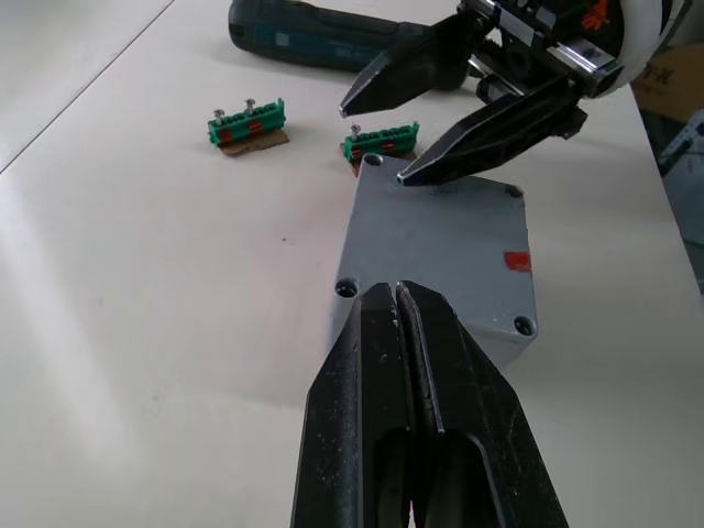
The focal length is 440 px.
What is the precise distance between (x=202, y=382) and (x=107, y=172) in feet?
0.46

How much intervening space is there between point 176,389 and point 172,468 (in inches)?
1.18

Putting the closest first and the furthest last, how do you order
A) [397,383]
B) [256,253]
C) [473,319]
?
[397,383], [473,319], [256,253]

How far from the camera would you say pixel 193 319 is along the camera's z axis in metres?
0.20

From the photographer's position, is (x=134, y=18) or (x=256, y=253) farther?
(x=134, y=18)

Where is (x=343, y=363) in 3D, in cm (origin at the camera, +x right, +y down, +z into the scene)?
(-0.2, 1.6, 6.8)

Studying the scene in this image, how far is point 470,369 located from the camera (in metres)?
0.07

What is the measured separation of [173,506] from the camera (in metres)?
0.15

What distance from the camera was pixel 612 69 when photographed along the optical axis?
0.519 ft

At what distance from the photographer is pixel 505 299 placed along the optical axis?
15.6 cm

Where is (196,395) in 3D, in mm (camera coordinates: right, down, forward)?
(-64, 54, 177)

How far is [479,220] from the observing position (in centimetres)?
17.3

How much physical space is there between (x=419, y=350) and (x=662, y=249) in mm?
261

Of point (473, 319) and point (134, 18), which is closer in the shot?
point (473, 319)

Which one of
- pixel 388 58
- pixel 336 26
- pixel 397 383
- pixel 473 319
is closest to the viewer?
pixel 397 383

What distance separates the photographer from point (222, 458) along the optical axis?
16.5 centimetres

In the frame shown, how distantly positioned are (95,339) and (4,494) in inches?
2.38

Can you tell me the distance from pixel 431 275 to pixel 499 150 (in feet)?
0.20

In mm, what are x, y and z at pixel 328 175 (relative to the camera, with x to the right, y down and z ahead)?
(-15, -53, 260)

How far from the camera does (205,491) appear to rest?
15.7 centimetres

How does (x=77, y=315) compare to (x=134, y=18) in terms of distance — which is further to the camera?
(x=134, y=18)

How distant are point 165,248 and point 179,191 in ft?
0.13

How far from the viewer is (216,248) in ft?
0.72
